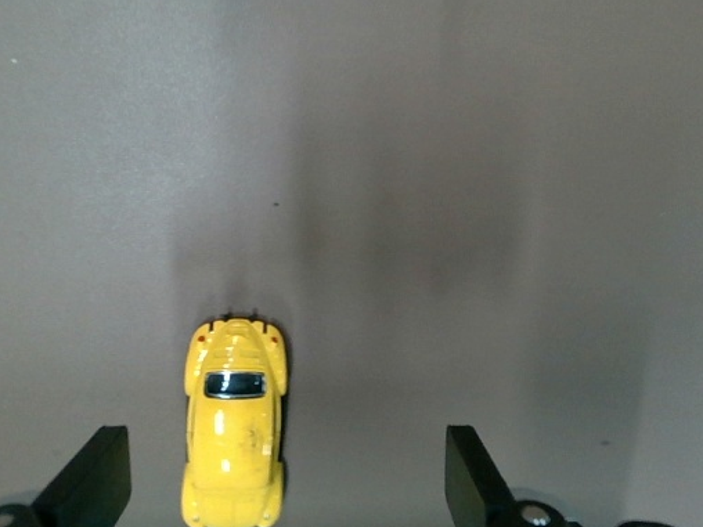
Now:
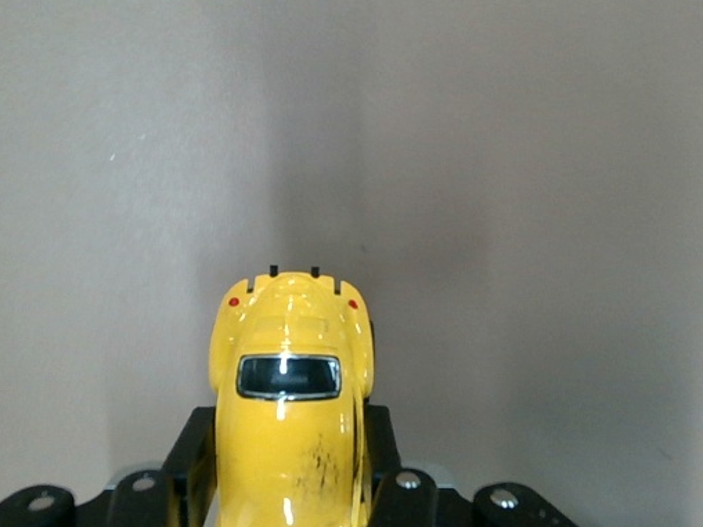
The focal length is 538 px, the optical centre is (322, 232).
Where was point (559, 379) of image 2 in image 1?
[497, 361]
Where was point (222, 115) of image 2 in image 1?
[110, 40]
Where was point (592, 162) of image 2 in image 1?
[555, 117]
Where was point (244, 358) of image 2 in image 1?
moved
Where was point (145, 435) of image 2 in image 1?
[28, 400]
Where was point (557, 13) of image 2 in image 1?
out of view
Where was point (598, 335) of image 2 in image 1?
[545, 315]
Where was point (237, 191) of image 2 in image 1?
[129, 132]
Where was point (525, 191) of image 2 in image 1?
[471, 148]
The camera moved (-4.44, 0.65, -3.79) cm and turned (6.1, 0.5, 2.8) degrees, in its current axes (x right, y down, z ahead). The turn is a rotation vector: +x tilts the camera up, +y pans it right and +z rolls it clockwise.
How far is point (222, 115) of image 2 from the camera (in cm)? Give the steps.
Match in image 1: (110, 40)
Lens distortion: small
Without the rotation = (110, 40) rotated by (-6.1, -0.5, -2.8) degrees = (104, 112)
Shift in x = 104 − 222 = -118 px
Pixels from centre = 104 − 322 = -218 px
Depth = (focal length × move right − pixels from centre × move ahead) / shift = (538 × (-4.44) − (-218) × (-3.79)) / (-118) = (-2388.72 − 826.22) / (-118) = -3214.94 / (-118) = 27.2 cm
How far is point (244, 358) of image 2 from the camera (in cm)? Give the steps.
Match in image 1: it moved, so can't triangulate
Estimated depth ≈ 13.9 cm
